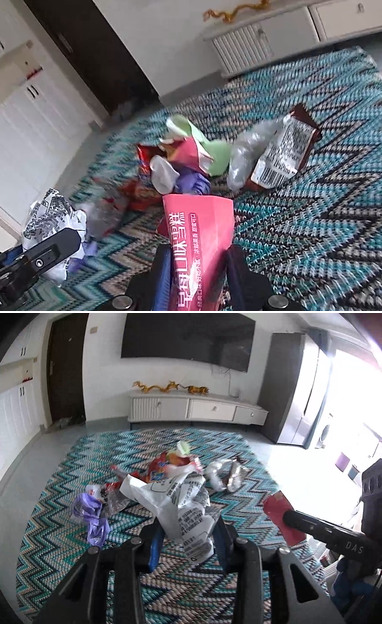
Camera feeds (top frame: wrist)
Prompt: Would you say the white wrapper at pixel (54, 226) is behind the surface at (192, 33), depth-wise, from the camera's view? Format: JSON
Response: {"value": false}

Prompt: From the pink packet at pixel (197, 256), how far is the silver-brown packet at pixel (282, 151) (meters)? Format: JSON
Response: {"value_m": 0.173}

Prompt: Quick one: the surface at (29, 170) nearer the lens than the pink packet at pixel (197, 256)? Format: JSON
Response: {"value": false}

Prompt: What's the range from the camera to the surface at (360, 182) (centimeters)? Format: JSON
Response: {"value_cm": 19.7}

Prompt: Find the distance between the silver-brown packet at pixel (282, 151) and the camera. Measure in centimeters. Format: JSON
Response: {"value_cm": 24.7}

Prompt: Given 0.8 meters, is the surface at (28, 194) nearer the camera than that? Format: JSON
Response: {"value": false}

